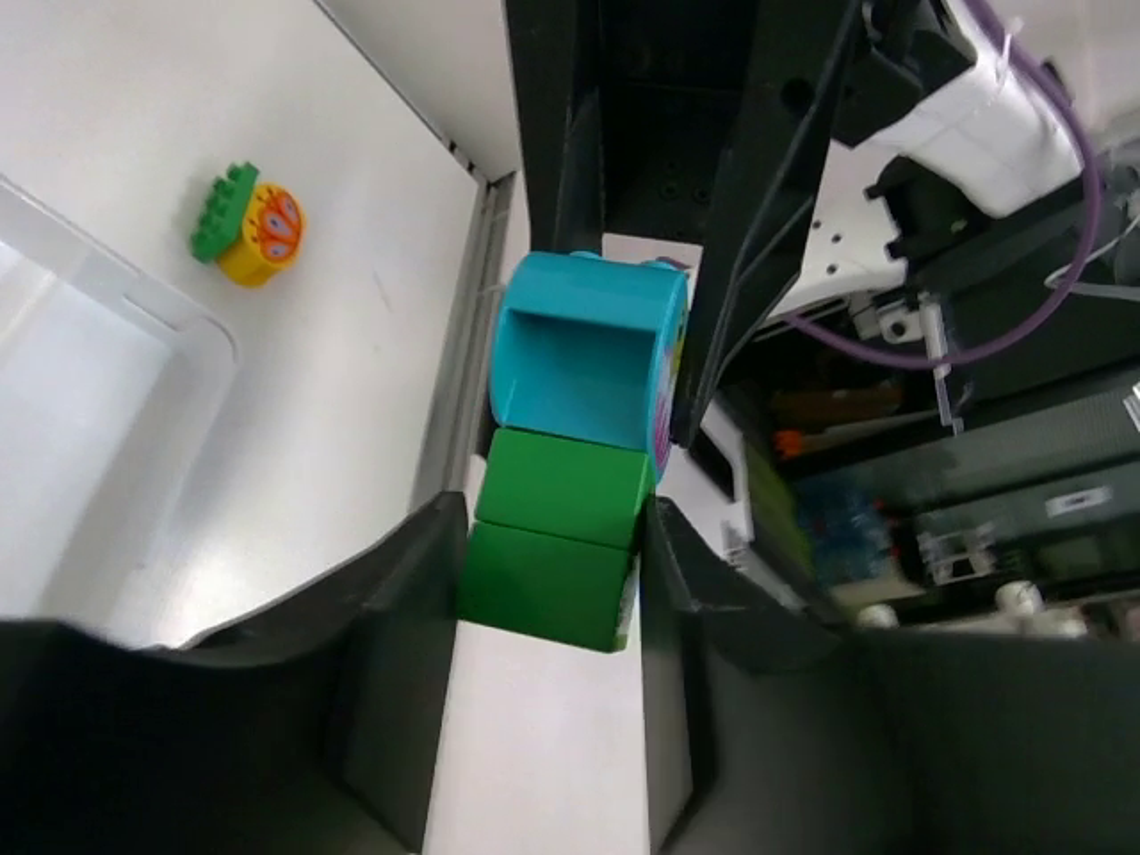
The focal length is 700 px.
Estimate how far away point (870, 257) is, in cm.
48.1
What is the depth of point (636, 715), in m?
0.652
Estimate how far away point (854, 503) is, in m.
4.087
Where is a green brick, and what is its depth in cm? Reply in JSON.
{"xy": [553, 485], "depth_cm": 13.2}
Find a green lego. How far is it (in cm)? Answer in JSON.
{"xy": [219, 223], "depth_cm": 40.3}
